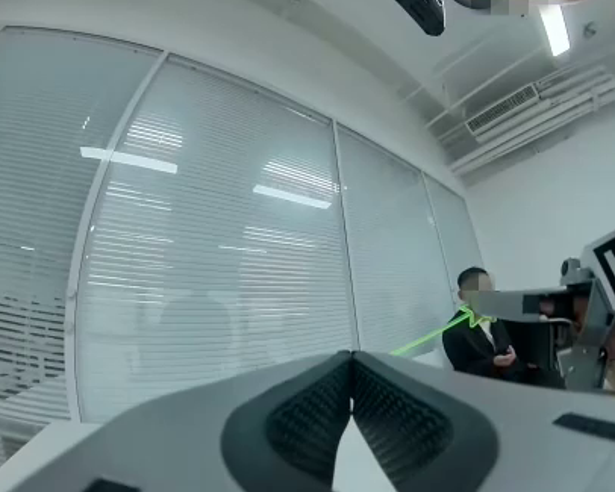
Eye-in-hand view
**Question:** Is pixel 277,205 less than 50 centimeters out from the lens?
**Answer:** no

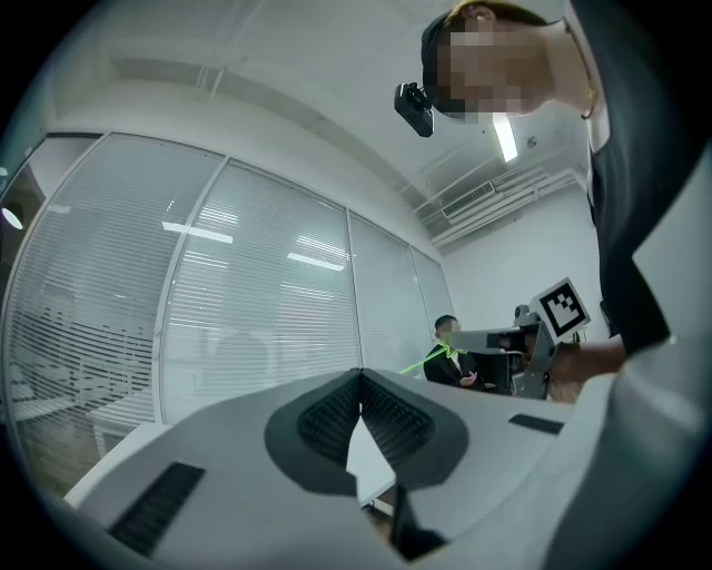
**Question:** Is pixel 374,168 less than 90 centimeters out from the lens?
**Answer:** no

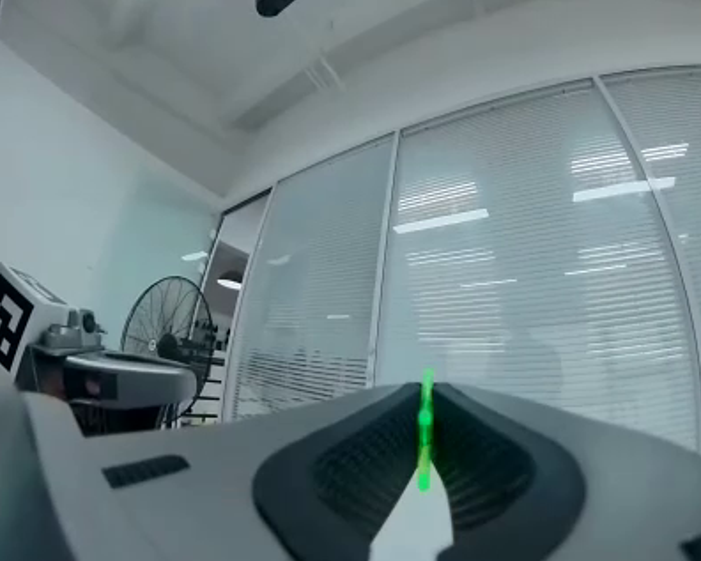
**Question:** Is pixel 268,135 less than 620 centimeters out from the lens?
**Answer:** yes

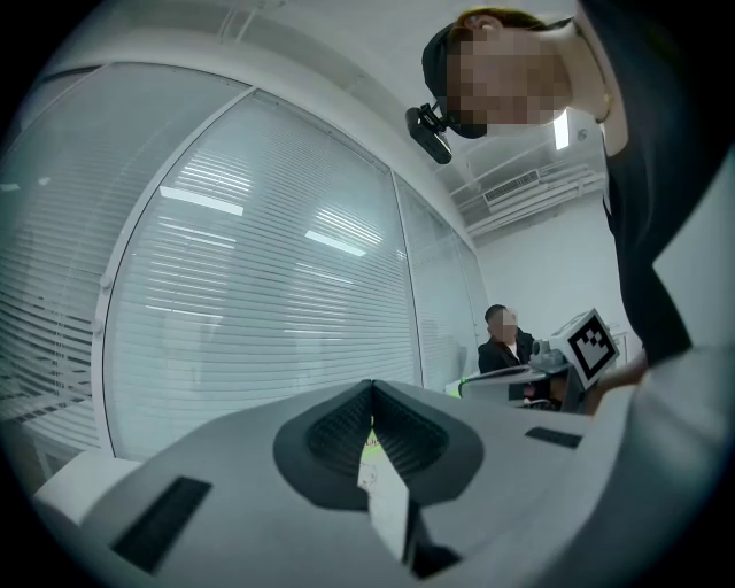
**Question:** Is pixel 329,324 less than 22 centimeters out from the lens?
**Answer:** no

